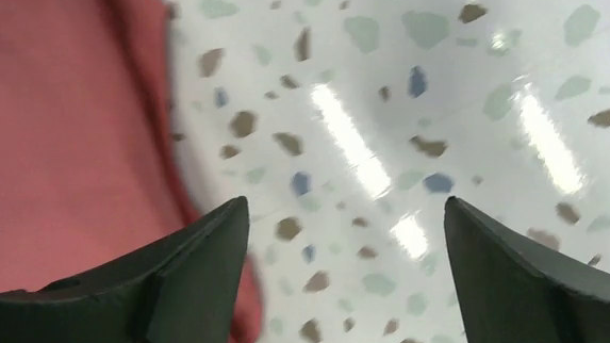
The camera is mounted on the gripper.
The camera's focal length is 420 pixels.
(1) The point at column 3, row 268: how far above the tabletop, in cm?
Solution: 3.2 cm
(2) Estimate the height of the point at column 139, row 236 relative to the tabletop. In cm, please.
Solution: 2.9 cm
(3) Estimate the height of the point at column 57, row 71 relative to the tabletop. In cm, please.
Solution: 2.4 cm
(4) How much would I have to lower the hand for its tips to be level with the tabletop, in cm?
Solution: 9.0 cm
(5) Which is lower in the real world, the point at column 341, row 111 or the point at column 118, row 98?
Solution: the point at column 341, row 111
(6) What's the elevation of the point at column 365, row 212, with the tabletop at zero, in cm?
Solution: 0.0 cm
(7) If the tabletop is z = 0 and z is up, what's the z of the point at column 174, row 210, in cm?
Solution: 2.0 cm
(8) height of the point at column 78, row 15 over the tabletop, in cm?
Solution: 2.3 cm
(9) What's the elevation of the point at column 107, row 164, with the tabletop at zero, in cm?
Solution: 2.5 cm
